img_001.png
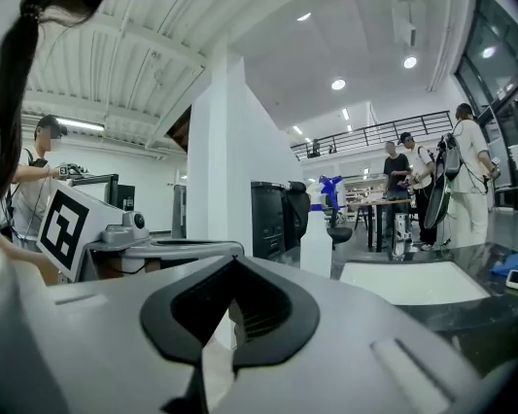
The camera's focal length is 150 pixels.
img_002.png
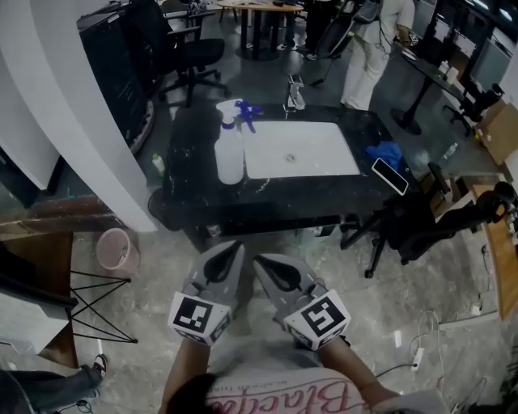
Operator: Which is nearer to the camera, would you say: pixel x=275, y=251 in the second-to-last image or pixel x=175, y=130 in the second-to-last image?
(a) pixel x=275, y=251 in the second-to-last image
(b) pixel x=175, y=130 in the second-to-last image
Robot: a
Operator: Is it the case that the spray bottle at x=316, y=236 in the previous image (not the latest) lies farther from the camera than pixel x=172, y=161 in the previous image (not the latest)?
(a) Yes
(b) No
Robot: b
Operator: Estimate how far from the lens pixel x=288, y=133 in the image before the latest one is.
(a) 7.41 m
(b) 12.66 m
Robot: a
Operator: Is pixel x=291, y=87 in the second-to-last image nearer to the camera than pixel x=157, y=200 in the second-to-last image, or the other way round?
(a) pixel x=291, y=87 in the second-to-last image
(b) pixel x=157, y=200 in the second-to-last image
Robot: b
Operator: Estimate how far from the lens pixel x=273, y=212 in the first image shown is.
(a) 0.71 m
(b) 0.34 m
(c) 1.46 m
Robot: c
